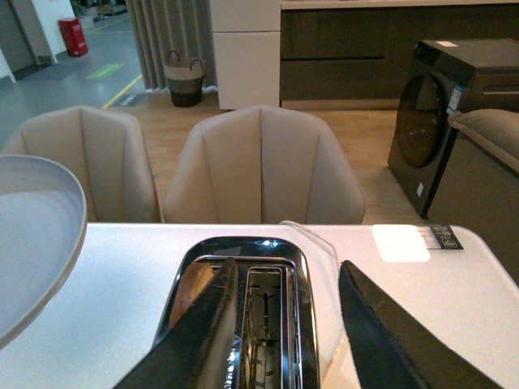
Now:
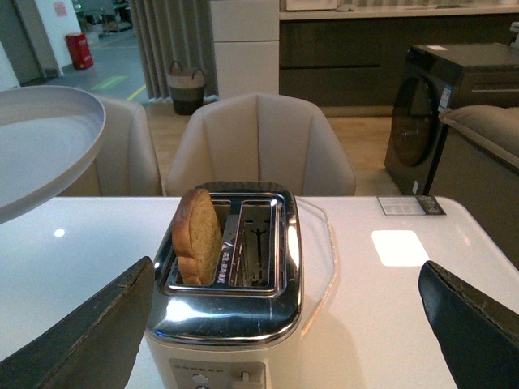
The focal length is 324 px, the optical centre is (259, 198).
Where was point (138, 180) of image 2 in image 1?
[133, 200]
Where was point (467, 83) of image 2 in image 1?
[478, 85]
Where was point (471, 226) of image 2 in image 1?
[490, 263]
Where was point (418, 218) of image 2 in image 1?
[434, 253]
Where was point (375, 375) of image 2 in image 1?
out of view
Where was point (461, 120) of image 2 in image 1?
[471, 125]
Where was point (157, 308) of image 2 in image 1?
out of view
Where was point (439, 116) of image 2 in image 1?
[448, 119]
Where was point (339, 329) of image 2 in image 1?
out of view
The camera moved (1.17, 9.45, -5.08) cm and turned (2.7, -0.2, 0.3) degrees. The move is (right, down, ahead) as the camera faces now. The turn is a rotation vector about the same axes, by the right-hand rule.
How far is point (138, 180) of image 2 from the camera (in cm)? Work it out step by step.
Match in image 1: (133, 200)
Lens distortion: small
Without the rotation = (133, 200) rotated by (-2.7, 0.2, -0.3) degrees = (134, 216)
Shift in y = 216 - 180 = 36 px
Pixels from centre = 216 - 198 = 18 px
Depth = (focal length * move down - pixels from centre * move ahead) / shift = (324 * 9.45 - 18 * (-5.08)) / 36 = (3061.8 - (-91.44)) / 36 = 3153.24 / 36 = 87.6 cm
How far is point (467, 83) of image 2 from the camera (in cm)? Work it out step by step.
Match in image 1: (478, 85)
Lens distortion: small
Without the rotation = (478, 85) rotated by (-2.7, 0.2, -0.3) degrees = (476, 100)
Shift in y = 100 - 83 = 17 px
Pixels from centre = 100 - 198 = -98 px
Depth = (focal length * move down - pixels from centre * move ahead) / shift = (324 * 9.45 - (-98) * (-5.08)) / 17 = (3061.8 - 497.84) / 17 = 2563.96 / 17 = 150.8 cm
